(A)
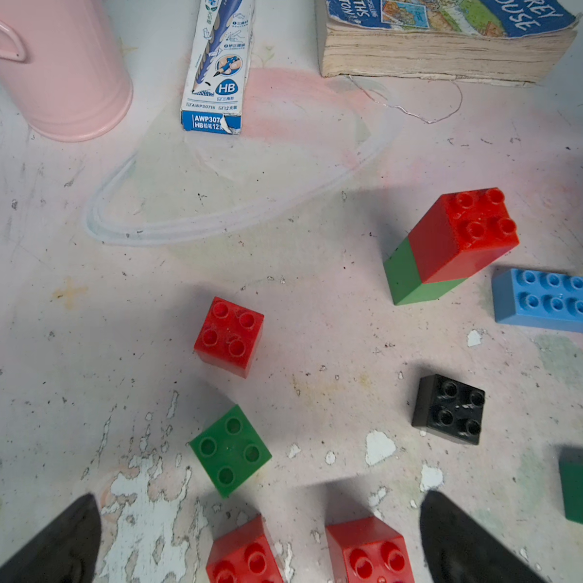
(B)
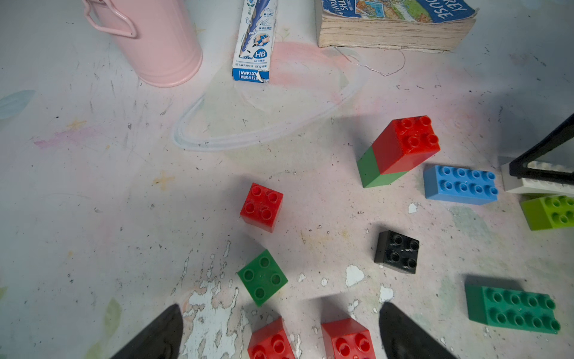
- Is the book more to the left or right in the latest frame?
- Right.
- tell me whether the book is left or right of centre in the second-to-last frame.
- Right.
